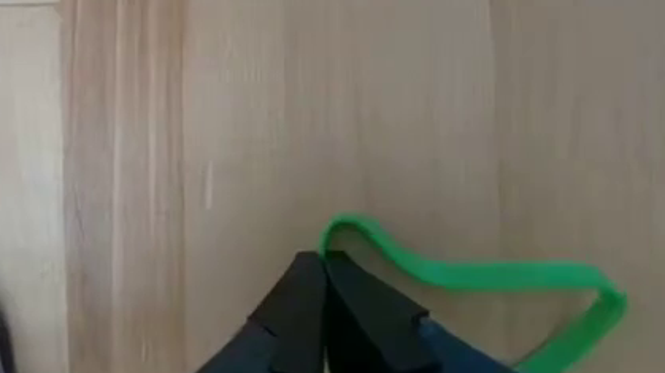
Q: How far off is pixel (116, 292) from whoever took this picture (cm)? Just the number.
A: 9.7
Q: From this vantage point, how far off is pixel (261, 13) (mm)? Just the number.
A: 105
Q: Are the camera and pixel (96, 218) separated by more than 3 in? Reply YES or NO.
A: YES
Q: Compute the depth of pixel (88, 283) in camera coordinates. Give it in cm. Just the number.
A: 9.6
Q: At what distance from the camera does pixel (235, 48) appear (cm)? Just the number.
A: 10.4
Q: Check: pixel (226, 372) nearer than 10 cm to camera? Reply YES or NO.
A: YES
